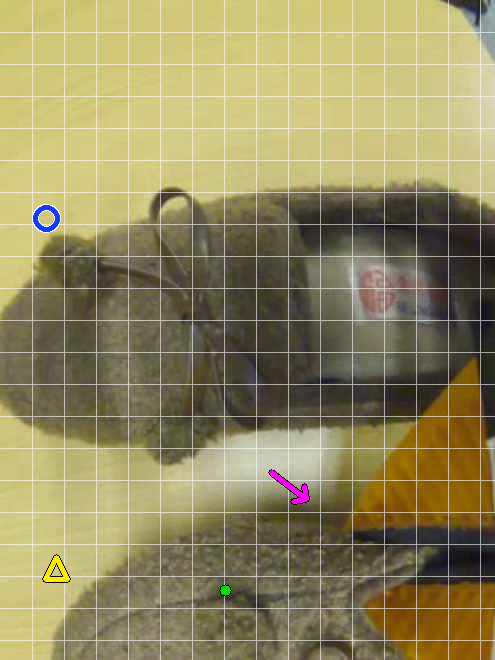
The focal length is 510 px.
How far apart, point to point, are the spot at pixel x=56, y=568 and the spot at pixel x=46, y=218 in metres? 0.183
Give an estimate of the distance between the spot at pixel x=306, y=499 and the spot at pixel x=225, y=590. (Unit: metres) 0.094
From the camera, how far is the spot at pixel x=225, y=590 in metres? 0.126
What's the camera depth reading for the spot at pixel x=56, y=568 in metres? 0.221
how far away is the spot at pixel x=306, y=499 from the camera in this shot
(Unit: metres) 0.213
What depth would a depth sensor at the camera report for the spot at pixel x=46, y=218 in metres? 0.246
